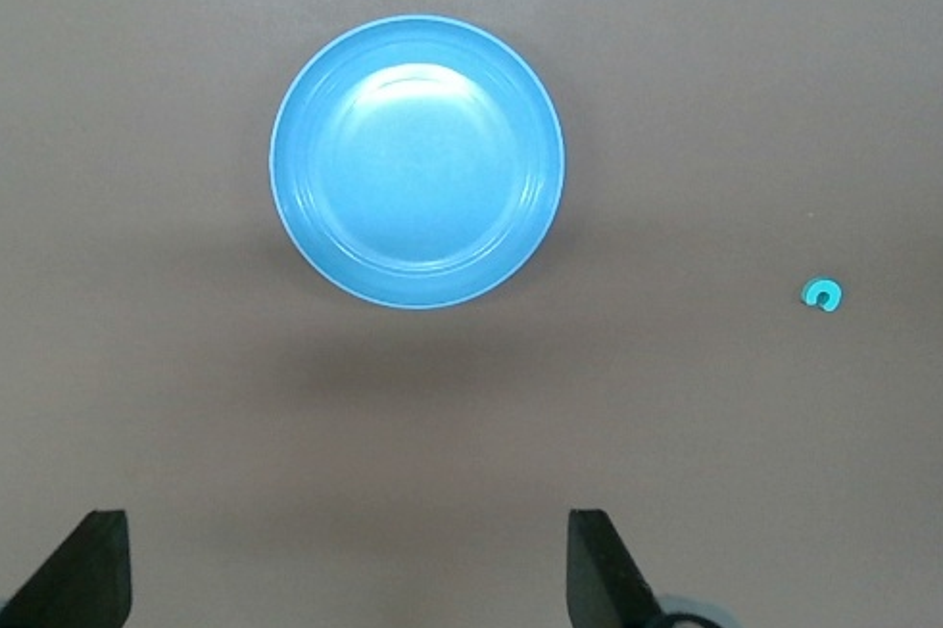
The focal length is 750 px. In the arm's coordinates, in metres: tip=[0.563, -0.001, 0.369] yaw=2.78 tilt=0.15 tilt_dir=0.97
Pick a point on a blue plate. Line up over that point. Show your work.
Blue plate: pixel (415, 160)
Going straight down, the gripper lands at: (400, 212)
Error right in the image ~ 0.011 m
Error up in the image ~ 0.037 m
Image right, in the arm's axes = (cos(yaw), sin(yaw)) = (cos(2.78), sin(2.78)) = (-0.935, 0.354)
Image up, in the arm's axes = (-sin(yaw), cos(yaw)) = (-0.354, -0.935)
Move = error right * image right + error up * image up = 0.011 * (-0.935, 0.354) + 0.037 * (-0.354, -0.935) = (-0.023, -0.031) m
Goal = tip + move = (0.563, -0.001) + (-0.023, -0.031) = (0.540, -0.032) m
Distance to move = sqrt((-0.023)**2 + (-0.031)**2) = 0.039 m
Lined up to begin with (within 0.02 m)? 0.039 >= 0.02, so no
